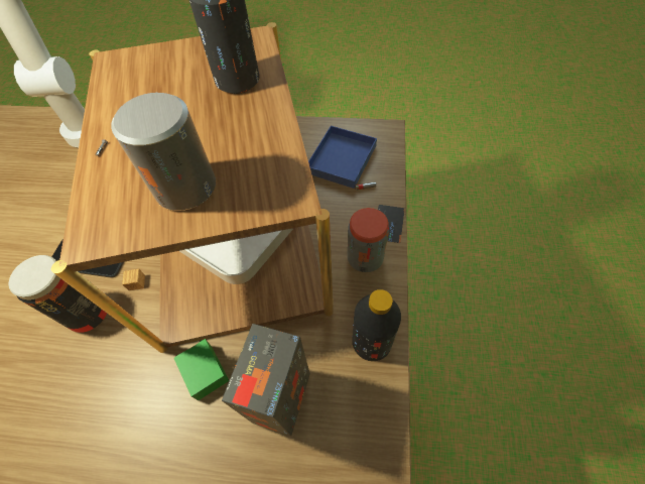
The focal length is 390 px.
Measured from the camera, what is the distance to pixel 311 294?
27.26 inches

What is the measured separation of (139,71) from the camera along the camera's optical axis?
60.1 cm

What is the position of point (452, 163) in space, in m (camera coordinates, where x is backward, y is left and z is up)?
(-1.759, -0.582, 0.351)

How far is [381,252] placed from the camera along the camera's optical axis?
26.72 inches

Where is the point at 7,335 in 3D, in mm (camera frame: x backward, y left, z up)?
(-691, 556, -165)

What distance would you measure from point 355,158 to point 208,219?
0.504 m

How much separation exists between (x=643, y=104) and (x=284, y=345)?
2.311 meters

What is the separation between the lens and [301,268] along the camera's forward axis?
28.39 inches

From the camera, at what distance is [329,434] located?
1.928 feet

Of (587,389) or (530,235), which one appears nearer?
(587,389)

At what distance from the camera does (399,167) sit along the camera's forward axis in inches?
33.98

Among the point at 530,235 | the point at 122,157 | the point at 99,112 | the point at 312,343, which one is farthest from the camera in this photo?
the point at 530,235

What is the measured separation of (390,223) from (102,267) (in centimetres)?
56.5

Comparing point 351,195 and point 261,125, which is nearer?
point 261,125

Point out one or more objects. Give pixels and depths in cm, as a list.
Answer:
- jar (53,295): 58.2 cm
- box (269,379): 45.1 cm
- can (165,149): 37.4 cm
- tray (342,156): 88.3 cm

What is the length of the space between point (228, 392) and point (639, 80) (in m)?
2.546

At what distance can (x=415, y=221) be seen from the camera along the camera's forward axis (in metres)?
1.602

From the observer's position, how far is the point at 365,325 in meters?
0.540
